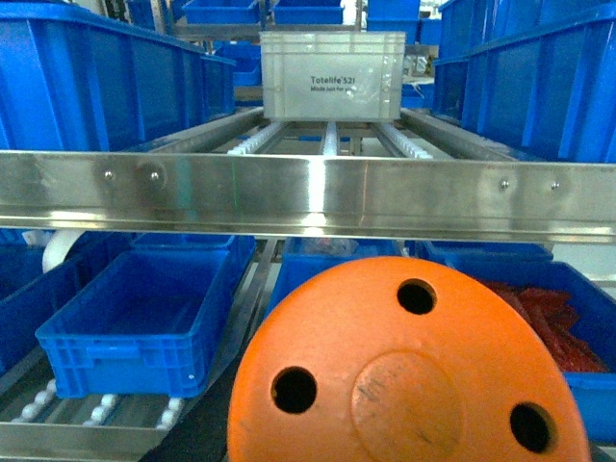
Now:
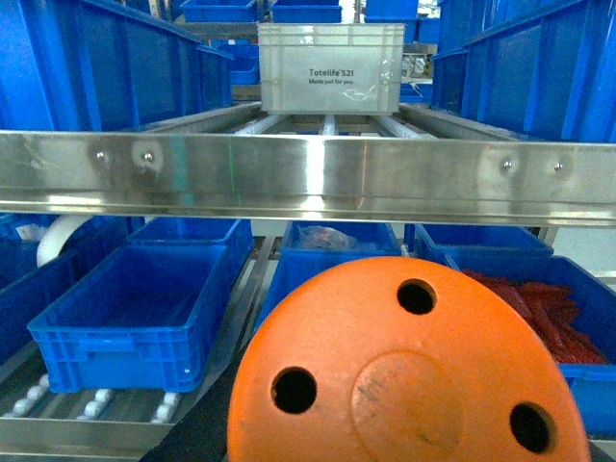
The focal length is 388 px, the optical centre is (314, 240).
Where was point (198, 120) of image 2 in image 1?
[202, 133]
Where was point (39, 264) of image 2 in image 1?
[45, 269]
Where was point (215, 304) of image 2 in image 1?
[218, 310]
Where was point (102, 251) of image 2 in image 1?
[106, 255]
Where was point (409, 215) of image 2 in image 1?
[409, 231]
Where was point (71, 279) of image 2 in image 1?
[77, 285]
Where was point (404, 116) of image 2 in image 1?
[405, 122]
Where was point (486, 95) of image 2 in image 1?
[486, 107]
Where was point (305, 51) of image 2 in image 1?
[307, 59]
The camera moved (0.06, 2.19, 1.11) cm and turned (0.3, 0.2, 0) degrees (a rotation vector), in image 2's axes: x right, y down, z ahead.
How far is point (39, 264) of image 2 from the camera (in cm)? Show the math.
Same point in image 1: (45, 269)
Lens distortion: small
With the camera's turn undone = (45, 269) rotated by (-0.3, -0.2, 0) degrees = (43, 271)
Disparity in y = 271 - 264 = 7 px, too small to triangulate
Depth by eye ~ 107.1 cm
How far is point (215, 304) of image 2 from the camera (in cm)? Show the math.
Same point in image 1: (218, 310)
Lens distortion: small
With the camera's turn undone = (218, 310) rotated by (-0.3, -0.2, 0) degrees = (216, 312)
Disparity in y = 312 - 304 = 8 px, too small to triangulate
Depth by eye ~ 97.1 cm
